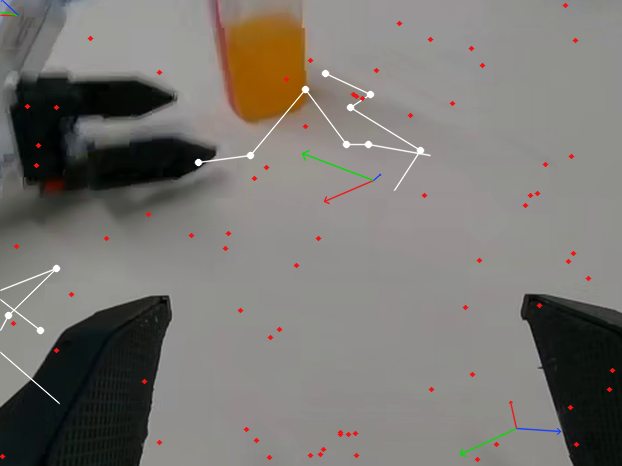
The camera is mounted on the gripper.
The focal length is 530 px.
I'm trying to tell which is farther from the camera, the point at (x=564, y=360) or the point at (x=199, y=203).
the point at (x=199, y=203)
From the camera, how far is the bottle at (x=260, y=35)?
34.7 cm
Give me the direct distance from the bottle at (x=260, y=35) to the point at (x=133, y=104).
9.5 cm
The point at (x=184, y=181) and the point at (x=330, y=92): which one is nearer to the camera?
the point at (x=184, y=181)
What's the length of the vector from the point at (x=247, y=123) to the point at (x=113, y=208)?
11.7 cm
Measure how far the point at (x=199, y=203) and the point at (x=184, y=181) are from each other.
2.6 cm
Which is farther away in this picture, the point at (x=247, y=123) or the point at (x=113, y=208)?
the point at (x=247, y=123)
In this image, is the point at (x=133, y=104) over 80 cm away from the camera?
no
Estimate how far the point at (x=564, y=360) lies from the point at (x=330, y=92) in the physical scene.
34.4 cm
